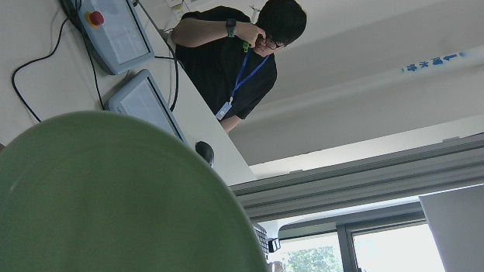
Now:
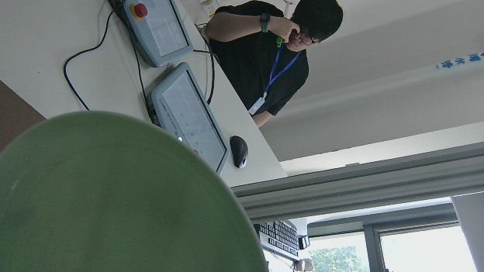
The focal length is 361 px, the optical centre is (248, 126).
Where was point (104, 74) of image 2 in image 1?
[57, 83]
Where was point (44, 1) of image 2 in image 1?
out of view
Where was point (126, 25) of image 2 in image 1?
[82, 33]
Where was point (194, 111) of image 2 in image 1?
[155, 118]
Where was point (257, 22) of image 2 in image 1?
[223, 28]
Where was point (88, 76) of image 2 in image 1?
[39, 85]
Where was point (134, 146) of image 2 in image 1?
[36, 167]
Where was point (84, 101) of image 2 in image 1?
[35, 112]
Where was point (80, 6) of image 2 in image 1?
[30, 14]
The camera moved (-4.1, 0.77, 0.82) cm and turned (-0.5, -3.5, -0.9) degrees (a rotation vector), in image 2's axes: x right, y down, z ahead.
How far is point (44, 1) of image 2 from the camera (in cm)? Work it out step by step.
Same point in image 1: out of view, so can't triangulate
Depth by eye: about 60.0 cm
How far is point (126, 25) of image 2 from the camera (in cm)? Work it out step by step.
Same point in image 1: (82, 33)
Lens distortion: small
With the camera's turn undone = (82, 33) rotated by (0.5, 3.5, 0.9) degrees = (109, 30)
Disparity in x = 109 - 126 = -17 px
Pixels from centre = 109 - 248 = -139 px
Depth = (focal length * move right - pixels from centre * move ahead) / disparity = (361 * (-4.1) - (-139) * 0.82) / (-17) = (-1480.1 - (-113.98)) / (-17) = -1366.12 / (-17) = 80.4 cm
